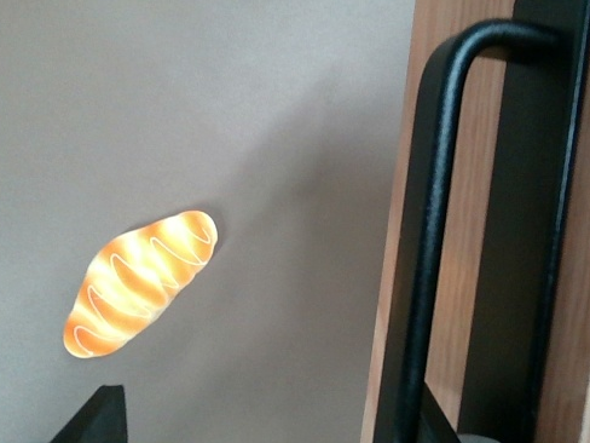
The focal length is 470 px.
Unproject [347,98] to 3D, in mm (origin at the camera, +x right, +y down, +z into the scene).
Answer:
(42, -99, 378)

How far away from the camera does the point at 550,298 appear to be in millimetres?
116

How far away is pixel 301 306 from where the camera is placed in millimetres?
385

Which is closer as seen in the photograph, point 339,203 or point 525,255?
point 525,255

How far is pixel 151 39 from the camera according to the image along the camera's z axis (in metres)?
0.344

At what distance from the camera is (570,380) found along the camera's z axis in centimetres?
11.1

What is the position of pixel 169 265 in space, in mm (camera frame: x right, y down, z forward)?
(-88, 31, 331)

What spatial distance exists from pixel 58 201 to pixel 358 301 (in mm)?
246

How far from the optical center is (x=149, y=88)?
0.346 m

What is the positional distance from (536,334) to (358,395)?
30.9 centimetres

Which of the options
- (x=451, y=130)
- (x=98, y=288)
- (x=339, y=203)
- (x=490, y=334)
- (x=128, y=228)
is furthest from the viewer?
(x=339, y=203)

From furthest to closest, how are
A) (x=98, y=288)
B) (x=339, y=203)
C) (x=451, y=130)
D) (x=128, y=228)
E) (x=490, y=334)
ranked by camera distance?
(x=339, y=203)
(x=128, y=228)
(x=98, y=288)
(x=490, y=334)
(x=451, y=130)

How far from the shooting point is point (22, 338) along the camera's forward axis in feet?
1.127

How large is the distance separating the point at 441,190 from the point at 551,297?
0.040m

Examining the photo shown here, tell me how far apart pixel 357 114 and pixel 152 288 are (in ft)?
0.682

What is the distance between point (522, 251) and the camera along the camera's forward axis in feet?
0.406

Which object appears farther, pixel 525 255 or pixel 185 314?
pixel 185 314

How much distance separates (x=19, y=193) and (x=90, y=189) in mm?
48

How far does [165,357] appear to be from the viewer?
0.366 m

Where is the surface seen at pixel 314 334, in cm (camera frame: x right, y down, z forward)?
(1.6, 9.4, 39.0)

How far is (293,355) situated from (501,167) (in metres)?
0.289

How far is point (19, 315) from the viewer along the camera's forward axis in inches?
13.46
